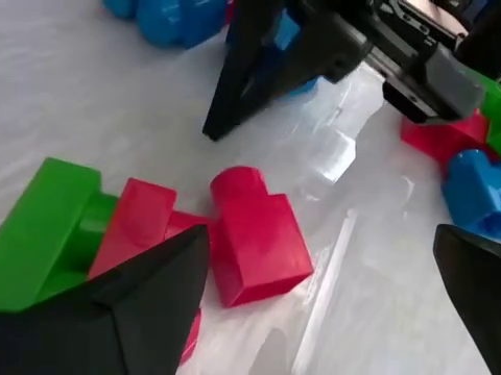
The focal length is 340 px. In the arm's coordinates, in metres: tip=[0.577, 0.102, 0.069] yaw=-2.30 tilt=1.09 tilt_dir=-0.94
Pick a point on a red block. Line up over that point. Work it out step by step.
Red block: pixel (254, 234)
Where the gripper would land: (283, 287)
Gap right in the picture ~ -0.015 m
Gap up in the picture ~ 0.016 m
Picture right, in the arm's axes = (cos(yaw), sin(yaw)) = (cos(-2.30), sin(-2.30)) = (-0.666, -0.746)
Picture up, in the arm's axes = (-sin(yaw), cos(yaw)) = (0.746, -0.666)
Move = gap right * picture right + gap up * picture up = -0.015 * (-0.666, -0.746) + 0.016 * (0.746, -0.666) = (0.022, 0.001) m
New position = tip + move = (0.577, 0.102) + (0.022, 0.001) = (0.599, 0.103) m
Distance to move = sqrt(0.022**2 + 0.001**2) = 0.022 m
Lined up before moving (within 0.02 m)? 0.022 >= 0.02, so no
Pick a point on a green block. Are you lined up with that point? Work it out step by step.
Green block: pixel (36, 234)
Where the gripper would land: (283, 287)
Gap right in the picture ~ -0.086 m
Gap up in the picture ~ 0.001 m
Picture right, in the arm's axes = (cos(yaw), sin(yaw)) = (cos(-2.30), sin(-2.30)) = (-0.666, -0.746)
Picture up, in the arm's axes = (-sin(yaw), cos(yaw)) = (0.746, -0.666)
Move = gap right * picture right + gap up * picture up = -0.086 * (-0.666, -0.746) + 0.001 * (0.746, -0.666) = (0.058, 0.063) m
New position = tip + move = (0.577, 0.102) + (0.058, 0.063) = (0.635, 0.165) m
Distance to move = sqrt(0.058**2 + 0.063**2) = 0.086 m
Lined up (within 0.02 m)? 0.086 >= 0.02, so no
